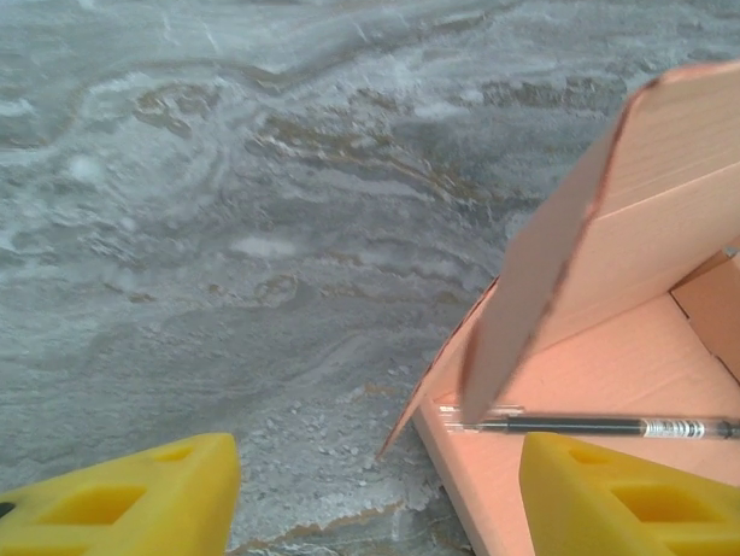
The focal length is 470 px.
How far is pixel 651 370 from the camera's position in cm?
22.4

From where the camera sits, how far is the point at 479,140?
0.309 m

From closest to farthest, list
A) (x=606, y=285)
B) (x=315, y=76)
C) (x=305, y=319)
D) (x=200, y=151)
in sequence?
(x=606, y=285), (x=305, y=319), (x=200, y=151), (x=315, y=76)

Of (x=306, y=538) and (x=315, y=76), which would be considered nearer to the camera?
(x=306, y=538)

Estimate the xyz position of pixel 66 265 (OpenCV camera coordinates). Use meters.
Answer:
(-0.148, -0.006, 0.229)

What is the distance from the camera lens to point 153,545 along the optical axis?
6.1 centimetres

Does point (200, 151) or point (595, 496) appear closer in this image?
point (595, 496)

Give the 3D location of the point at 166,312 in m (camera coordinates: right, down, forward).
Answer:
(-0.096, 0.017, 0.223)

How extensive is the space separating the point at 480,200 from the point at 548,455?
220 millimetres

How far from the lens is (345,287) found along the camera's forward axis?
0.242 meters

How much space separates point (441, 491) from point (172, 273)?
6.38 inches

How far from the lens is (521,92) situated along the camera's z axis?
1.112ft

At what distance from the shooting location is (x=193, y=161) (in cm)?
27.1

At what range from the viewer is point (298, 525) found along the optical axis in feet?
0.608

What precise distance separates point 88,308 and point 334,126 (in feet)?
0.571

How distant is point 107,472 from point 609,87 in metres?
0.400

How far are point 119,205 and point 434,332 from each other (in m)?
0.178

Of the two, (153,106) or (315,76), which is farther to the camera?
(315,76)

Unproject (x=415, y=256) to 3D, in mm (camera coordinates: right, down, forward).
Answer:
(24, -12, 256)

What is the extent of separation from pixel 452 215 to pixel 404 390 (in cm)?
10.9

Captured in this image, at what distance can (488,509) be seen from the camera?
0.622 ft

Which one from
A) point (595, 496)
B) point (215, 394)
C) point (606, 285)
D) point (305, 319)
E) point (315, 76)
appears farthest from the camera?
point (315, 76)

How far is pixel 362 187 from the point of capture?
27.6 cm
